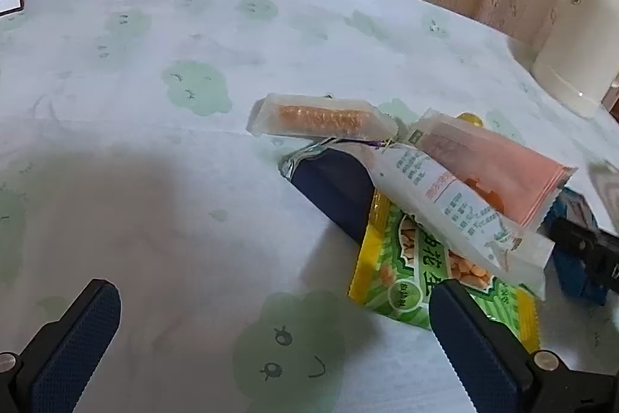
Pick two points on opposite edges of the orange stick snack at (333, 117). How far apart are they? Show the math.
Physical size ≈ 9.5 cm
Edge pixels: (249, 115), (395, 120)
Apparent size = √((395 - 249)² + (120 - 115)²) = 146 px
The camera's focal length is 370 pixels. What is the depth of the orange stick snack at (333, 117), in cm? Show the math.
Depth = focal length × physical size / apparent size = 370 × 9.5 / 146 = 24.1 cm
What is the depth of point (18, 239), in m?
0.146
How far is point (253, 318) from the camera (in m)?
0.147
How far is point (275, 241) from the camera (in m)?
0.176
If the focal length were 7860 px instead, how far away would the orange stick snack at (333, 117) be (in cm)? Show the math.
Depth = focal length × physical size / apparent size = 7860 × 9.5 / 146 = 511.4 cm
